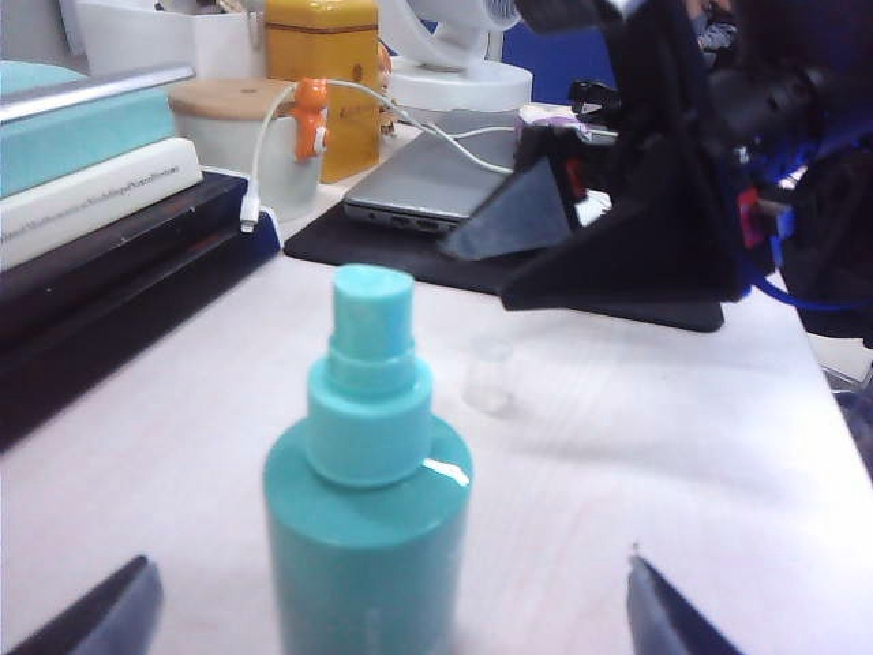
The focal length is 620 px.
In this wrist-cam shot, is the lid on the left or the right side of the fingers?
Should be right.

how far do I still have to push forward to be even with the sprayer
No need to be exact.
29mm.

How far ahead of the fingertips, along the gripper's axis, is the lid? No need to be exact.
Around 174mm to go.

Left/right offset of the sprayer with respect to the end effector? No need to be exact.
I'd say 7mm left.

